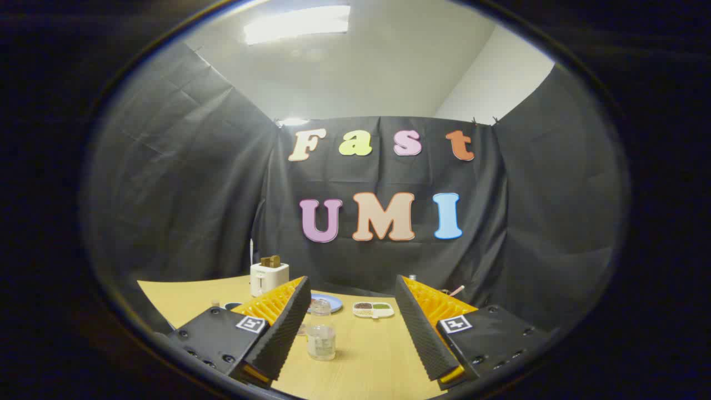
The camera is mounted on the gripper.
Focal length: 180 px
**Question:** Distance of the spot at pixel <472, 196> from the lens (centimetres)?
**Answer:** 94

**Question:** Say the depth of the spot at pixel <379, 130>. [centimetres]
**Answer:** 132

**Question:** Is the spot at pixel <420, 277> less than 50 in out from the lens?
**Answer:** yes

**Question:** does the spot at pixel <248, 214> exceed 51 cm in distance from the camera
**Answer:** yes

